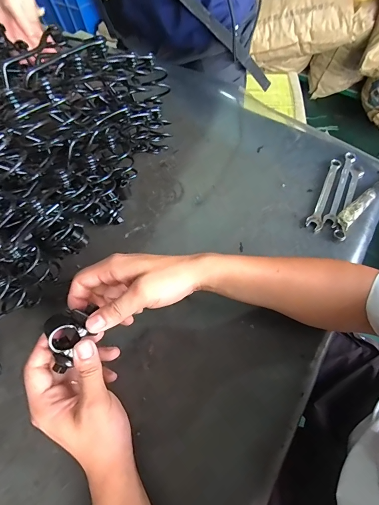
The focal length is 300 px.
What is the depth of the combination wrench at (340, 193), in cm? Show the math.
Edges: (348, 152), (323, 224)
True size across the line of sight ≈ 13.4 cm
Apparent size = √((348 - 323)² + (224 - 152)²) = 76 px
Distance from the camera = focal length · true size / apparent size = 300 · 13.4 / 76 = 52.9 cm
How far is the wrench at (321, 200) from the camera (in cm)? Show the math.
Edges: (337, 159), (308, 226)
True size across the line of sight ≈ 12.8 cm
Apparent size = √((337 - 308)² + (226 - 159)²) = 73 px
Distance from the camera = focal length · true size / apparent size = 300 · 12.8 / 73 = 52.6 cm
